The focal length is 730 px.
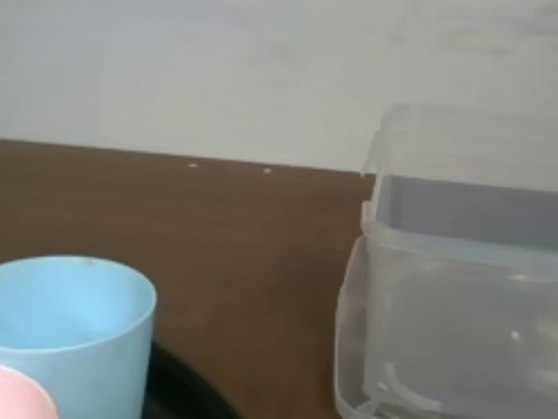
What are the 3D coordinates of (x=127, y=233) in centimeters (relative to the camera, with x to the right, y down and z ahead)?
(-10.7, 1.7, 52.0)

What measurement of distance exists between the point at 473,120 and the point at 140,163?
30.1cm

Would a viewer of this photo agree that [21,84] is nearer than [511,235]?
No

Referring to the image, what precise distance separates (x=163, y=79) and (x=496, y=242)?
0.309 meters

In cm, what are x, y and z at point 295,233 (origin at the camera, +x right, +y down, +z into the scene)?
(1.3, 1.7, 53.1)

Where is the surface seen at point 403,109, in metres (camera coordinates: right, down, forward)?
(0.077, -0.061, 0.450)

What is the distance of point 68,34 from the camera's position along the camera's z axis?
24.39 inches

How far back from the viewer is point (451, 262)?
0.983 ft

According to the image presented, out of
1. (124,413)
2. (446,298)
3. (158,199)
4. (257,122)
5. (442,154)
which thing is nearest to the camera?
(124,413)

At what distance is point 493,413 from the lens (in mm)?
335

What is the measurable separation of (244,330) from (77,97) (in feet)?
1.034

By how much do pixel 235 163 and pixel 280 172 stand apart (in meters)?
0.043

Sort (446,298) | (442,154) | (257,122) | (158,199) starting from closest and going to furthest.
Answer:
1. (446,298)
2. (442,154)
3. (158,199)
4. (257,122)

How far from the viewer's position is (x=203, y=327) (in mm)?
423

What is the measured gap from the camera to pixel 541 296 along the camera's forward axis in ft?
0.981

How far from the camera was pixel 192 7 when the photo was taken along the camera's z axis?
597 millimetres

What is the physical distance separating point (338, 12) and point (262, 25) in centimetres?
6.2

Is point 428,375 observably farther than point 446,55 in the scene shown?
No

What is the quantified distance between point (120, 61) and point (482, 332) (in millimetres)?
419

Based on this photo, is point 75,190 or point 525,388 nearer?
point 525,388

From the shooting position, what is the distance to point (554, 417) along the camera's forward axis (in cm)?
32.9

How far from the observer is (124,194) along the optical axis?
0.576 meters

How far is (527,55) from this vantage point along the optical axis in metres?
0.578
